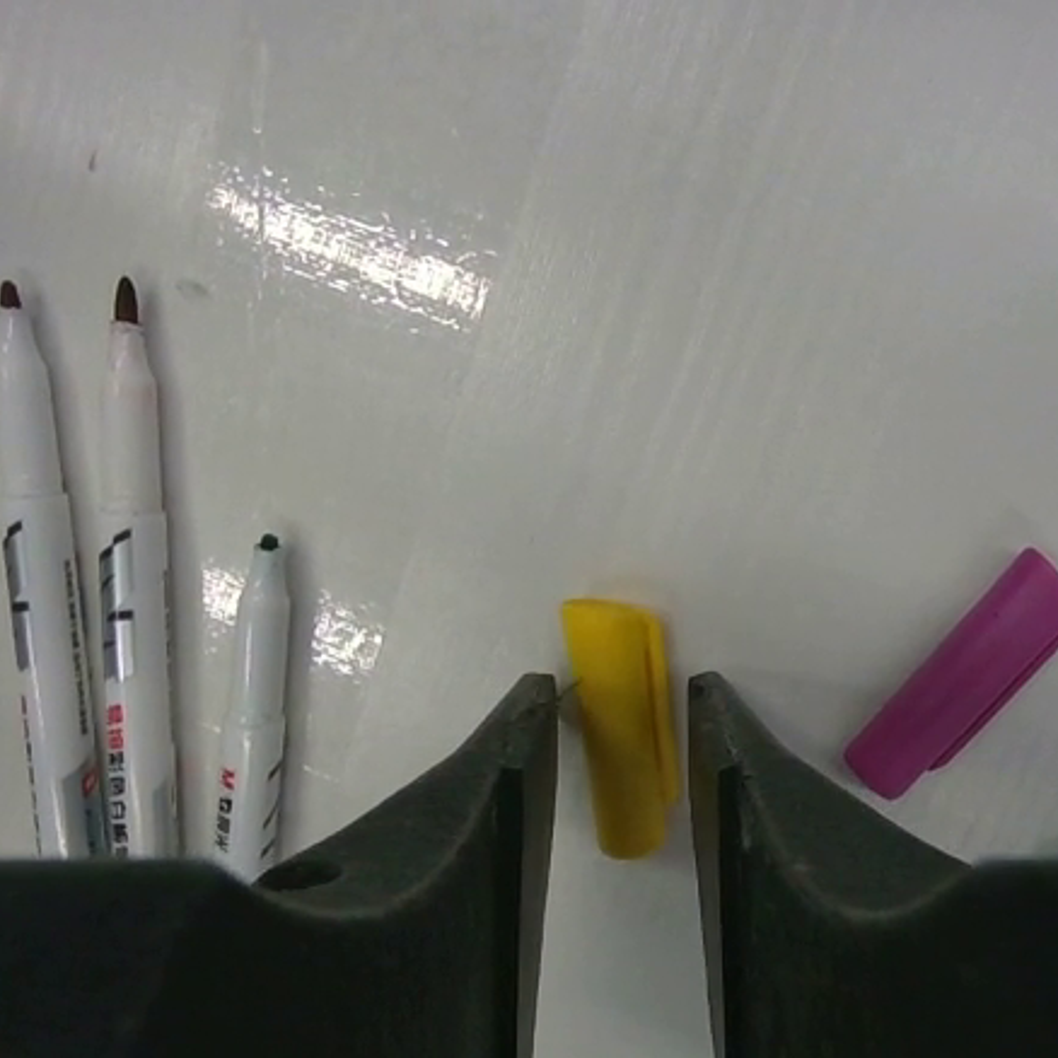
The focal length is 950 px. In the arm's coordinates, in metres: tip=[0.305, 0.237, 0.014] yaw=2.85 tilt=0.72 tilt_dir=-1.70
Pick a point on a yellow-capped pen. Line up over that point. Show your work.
Yellow-capped pen: pixel (614, 638)
Spot straight below the gripper: (619, 693)
Offset right in the picture ≈ 0.000 m
Offset up in the picture ≈ 0.010 m
Picture right, in the arm's axes = (cos(yaw), sin(yaw)) = (cos(2.85), sin(2.85)) = (-0.958, 0.287)
Picture up, in the arm's axes = (-sin(yaw), cos(yaw)) = (-0.287, -0.958)
Move = offset right × picture right + offset up × picture up = 0.000 × (-0.958, 0.287) + 0.010 × (-0.287, -0.958) = (-0.003, -0.010) m
Target = tip + move = (0.305, 0.237) + (-0.003, -0.010) = (0.302, 0.227) m
Distance to move = √((-0.003)² + (-0.010)²) = 0.010 m
Already lined up (within 0.02 m)? 0.010 < 0.02, so yes
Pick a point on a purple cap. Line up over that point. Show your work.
Purple cap: pixel (1022, 621)
Spot straight below the gripper: (619, 693)
Offset right in the picture ≈ 0.058 m
Offset up in the picture ≈ 0.014 m
Picture right, in the arm's axes = (cos(yaw), sin(yaw)) = (cos(2.85), sin(2.85)) = (-0.958, 0.287)
Picture up, in the arm's axes = (-sin(yaw), cos(yaw)) = (-0.287, -0.958)
Move = offset right × picture right + offset up × picture up = 0.058 × (-0.958, 0.287) + 0.014 × (-0.287, -0.958) = (-0.060, 0.003) m
Target = tip + move = (0.305, 0.237) + (-0.060, 0.003) = (0.245, 0.240) m
Distance to move = √((-0.060)² + 0.003²) = 0.060 m
Already lined up (within 0.02 m)? 0.060 ≥ 0.02, so no
